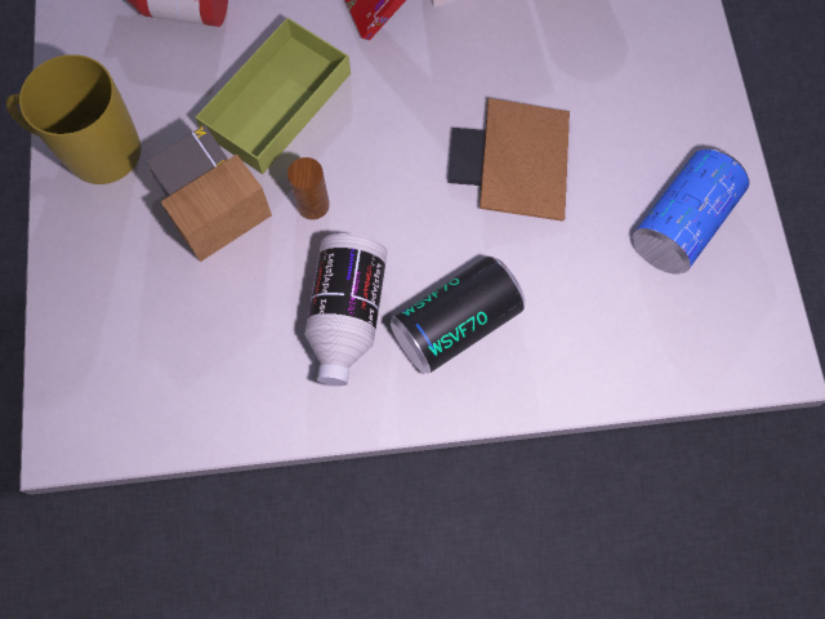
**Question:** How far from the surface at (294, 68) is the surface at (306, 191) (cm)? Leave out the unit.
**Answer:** 20.0

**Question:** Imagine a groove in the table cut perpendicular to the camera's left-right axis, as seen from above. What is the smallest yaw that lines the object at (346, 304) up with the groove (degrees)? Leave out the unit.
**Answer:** 9

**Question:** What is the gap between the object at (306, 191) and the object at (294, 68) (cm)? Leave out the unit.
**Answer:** 4.9

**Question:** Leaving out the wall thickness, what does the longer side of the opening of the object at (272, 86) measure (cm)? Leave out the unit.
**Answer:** 15.4

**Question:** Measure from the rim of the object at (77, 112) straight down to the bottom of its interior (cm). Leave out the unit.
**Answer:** 10.5

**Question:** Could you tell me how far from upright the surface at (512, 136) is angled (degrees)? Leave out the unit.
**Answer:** 81

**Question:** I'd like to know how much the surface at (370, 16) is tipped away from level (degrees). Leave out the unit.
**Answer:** 47

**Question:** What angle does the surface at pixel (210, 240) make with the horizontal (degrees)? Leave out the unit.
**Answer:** 90

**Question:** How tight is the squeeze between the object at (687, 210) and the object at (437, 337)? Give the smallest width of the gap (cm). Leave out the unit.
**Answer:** 13.4

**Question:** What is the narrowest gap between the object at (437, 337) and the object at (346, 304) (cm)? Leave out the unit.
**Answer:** 1.4

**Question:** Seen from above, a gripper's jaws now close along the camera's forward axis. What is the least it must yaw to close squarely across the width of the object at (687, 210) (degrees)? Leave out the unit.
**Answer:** 52

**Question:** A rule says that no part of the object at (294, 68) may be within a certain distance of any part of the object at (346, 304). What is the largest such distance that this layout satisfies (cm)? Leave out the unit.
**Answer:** 12.0

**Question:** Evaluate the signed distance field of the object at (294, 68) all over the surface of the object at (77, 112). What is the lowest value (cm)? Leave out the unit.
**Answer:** 6.5

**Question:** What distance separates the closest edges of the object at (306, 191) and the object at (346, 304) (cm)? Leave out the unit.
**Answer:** 4.5

